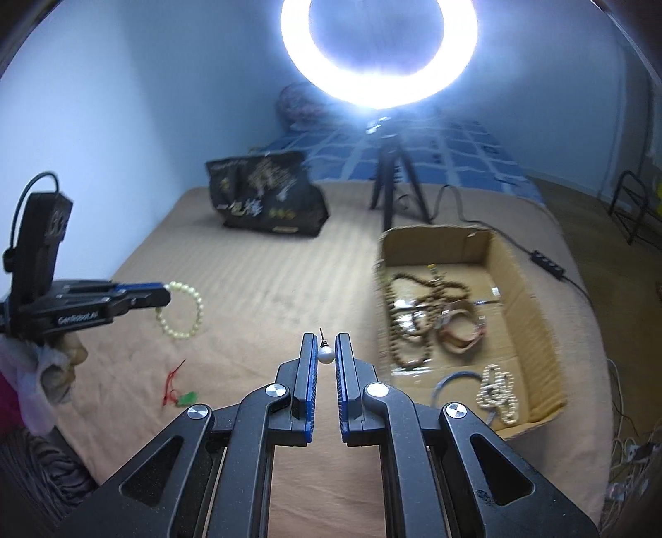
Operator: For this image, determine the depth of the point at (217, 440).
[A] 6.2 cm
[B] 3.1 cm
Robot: A
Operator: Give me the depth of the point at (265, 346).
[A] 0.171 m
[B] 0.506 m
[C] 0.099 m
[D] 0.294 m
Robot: D
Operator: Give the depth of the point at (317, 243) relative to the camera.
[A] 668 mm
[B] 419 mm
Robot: B
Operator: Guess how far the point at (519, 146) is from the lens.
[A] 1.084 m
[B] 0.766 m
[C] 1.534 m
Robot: A
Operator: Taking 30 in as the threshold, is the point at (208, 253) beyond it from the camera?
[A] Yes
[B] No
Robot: B
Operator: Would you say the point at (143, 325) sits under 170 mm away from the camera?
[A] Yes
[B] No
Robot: B
